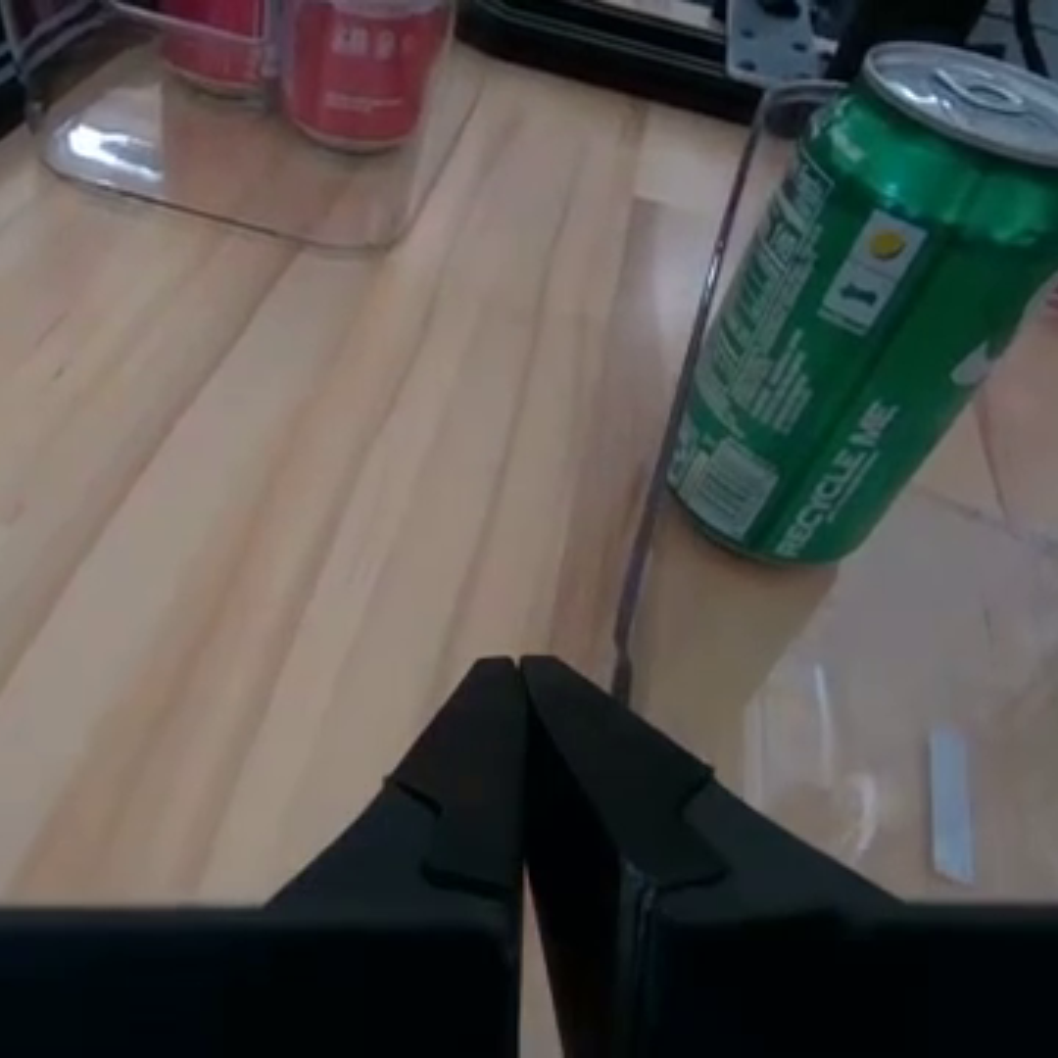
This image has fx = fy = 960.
Looking at the picture, what's the actual width of the green can @ <930, 218>?
A) 0.031 m B) 0.008 m C) 0.063 m D) 0.015 m
Answer: C
Give me the depth of the soda can @ <218, 63>.
A) 0.366 m B) 1.497 m C) 0.740 m
Answer: A
Checking: how far is the green can @ <930, 218> from my camera right now?
A) 0.118 m B) 0.198 m
Answer: B
